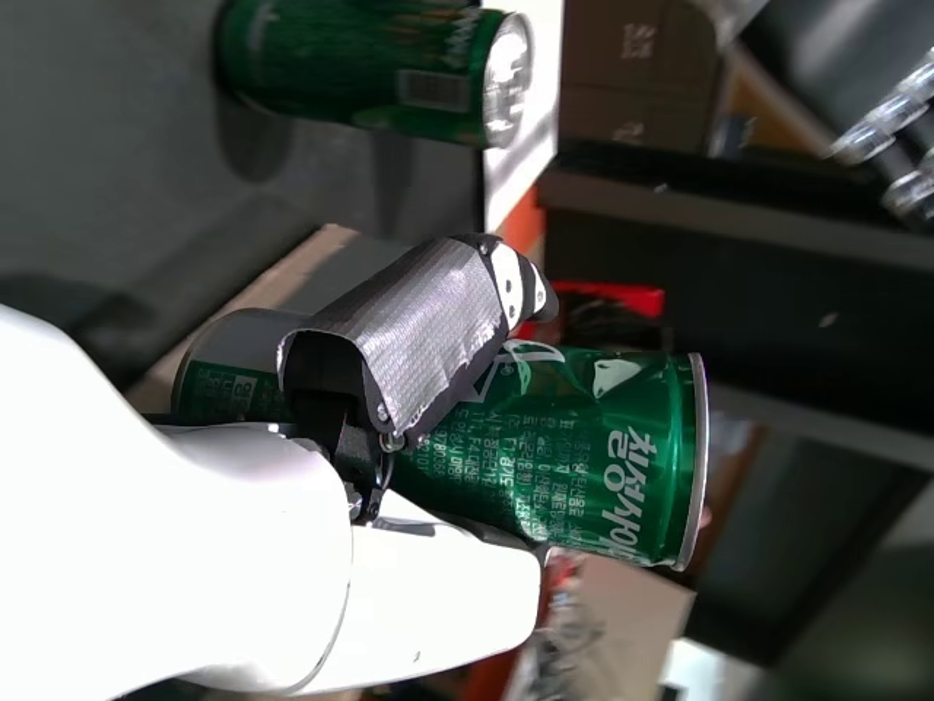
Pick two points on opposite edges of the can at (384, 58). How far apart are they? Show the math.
Real span ≈ 13.2 cm
Opposite edges: (220, 30), (529, 83)
Span in pixels = √((529 - 220)² + (83 - 30)²) = 314 px
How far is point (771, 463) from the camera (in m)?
3.55
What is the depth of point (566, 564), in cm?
176.2
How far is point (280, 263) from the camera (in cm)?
31.7
